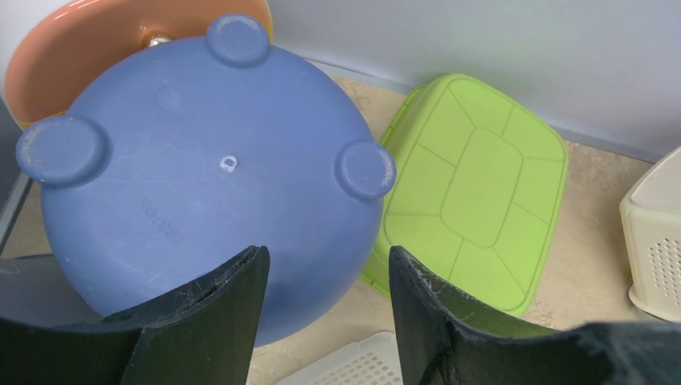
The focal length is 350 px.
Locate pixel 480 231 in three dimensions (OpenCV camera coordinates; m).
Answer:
(0.171, 0.044, 0.435)

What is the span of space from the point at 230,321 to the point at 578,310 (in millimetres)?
604

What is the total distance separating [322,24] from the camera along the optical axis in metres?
0.484

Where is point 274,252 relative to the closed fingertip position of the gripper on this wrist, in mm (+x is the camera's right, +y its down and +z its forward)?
(-31, 6, 37)

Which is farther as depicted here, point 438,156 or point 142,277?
point 438,156

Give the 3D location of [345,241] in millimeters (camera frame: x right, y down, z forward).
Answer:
(0, 26, 200)

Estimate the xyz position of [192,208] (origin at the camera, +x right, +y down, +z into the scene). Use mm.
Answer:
(-80, 7, 180)

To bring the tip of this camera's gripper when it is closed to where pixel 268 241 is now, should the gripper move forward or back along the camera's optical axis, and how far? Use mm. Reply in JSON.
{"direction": "forward", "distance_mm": 38}

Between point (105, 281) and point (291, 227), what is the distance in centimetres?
9.4

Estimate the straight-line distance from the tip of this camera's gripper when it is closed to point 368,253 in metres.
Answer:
0.074

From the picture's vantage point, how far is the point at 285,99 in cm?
20.9

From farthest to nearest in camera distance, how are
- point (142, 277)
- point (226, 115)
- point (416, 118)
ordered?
point (416, 118)
point (226, 115)
point (142, 277)

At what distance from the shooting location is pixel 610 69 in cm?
48.4

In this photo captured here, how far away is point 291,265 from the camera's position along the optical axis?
18.7 cm

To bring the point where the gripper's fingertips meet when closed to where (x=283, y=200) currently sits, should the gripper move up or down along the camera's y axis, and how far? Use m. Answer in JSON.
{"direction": "up", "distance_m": 0.021}

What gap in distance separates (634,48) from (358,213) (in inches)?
19.13

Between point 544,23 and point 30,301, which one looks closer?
point 30,301

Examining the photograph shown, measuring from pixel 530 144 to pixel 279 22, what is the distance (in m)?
0.400

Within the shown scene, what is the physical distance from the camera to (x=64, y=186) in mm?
169

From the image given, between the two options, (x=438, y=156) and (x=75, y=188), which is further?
(x=438, y=156)

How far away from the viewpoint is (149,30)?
252mm

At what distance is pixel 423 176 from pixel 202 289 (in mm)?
375

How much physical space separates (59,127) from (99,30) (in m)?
0.098

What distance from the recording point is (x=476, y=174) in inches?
18.01

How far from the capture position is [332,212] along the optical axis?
7.82 inches

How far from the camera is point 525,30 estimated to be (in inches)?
17.45

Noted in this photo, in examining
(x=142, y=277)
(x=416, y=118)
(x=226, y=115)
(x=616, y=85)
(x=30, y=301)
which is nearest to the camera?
(x=142, y=277)
